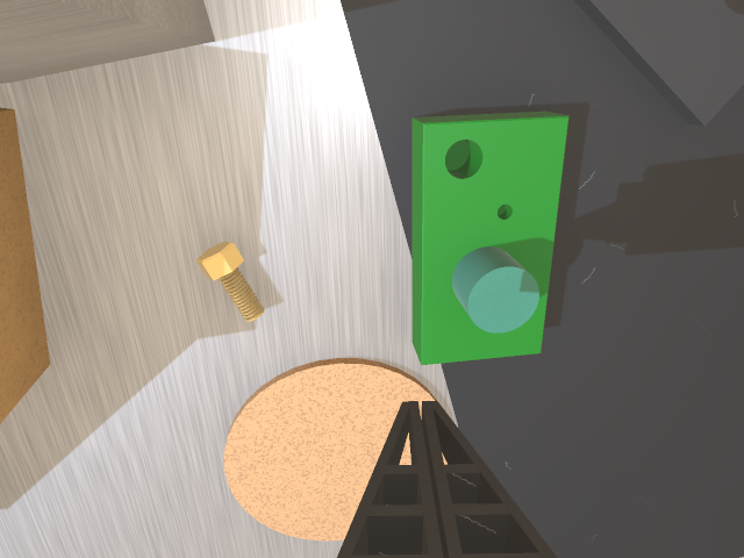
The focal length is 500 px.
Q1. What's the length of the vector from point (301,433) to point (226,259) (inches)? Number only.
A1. 3.3

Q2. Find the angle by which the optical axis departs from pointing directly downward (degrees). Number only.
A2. 24

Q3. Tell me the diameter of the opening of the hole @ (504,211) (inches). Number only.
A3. 0.2

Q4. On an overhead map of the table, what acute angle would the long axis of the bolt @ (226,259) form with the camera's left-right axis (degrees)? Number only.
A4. 66

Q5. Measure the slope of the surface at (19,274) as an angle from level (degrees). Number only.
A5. 90

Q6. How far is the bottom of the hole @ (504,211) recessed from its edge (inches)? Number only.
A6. 0.2

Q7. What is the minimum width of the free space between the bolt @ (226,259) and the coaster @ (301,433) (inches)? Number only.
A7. 1.2

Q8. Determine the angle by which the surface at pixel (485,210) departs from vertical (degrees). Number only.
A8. 90

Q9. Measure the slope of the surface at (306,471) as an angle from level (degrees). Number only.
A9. 0

